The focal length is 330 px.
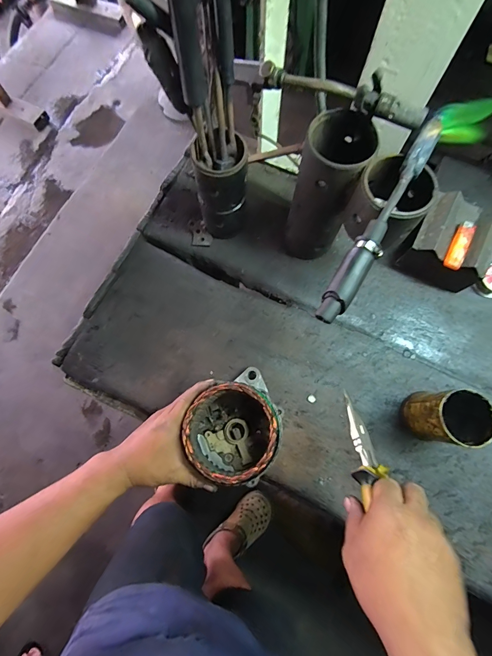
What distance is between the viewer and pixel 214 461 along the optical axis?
0.49 metres

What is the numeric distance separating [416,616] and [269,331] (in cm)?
40.8

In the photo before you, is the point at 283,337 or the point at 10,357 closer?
the point at 283,337

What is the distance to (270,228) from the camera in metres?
0.62

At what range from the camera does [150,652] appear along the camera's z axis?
352 mm

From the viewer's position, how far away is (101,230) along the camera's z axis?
178.5 cm

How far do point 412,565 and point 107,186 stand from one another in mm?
1938

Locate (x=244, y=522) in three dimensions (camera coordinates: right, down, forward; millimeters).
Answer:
(-4, 684, 1174)

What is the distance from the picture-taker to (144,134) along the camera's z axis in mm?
1785

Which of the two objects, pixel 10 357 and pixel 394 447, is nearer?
pixel 394 447

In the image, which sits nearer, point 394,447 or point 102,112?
point 394,447

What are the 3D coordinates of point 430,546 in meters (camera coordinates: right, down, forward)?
(0.164, 0.194, 0.296)

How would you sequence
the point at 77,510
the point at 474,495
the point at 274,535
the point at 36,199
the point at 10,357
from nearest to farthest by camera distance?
the point at 77,510 < the point at 474,495 < the point at 274,535 < the point at 10,357 < the point at 36,199

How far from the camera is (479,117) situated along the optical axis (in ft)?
1.21

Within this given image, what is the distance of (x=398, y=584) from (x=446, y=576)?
5.2cm

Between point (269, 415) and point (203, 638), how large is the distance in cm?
29.1

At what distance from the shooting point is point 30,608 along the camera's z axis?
1.18m

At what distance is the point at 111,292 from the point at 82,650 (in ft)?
1.67

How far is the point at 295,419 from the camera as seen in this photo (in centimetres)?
55.3

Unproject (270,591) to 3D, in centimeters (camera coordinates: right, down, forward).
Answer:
(8.5, 91.0, 115.6)

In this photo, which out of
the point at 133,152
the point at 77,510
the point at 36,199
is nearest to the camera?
the point at 77,510

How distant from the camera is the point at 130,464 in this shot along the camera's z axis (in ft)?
1.44

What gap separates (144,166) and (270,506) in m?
1.75
